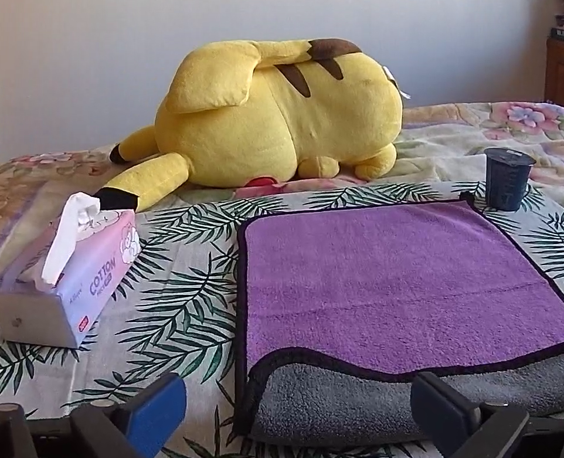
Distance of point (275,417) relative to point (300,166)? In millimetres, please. 458 mm.
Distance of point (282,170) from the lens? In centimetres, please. 61 cm.
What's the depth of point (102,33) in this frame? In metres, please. 1.34 m.
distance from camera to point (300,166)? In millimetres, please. 621 mm.
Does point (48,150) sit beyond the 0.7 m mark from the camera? Yes.
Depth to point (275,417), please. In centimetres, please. 20 cm.
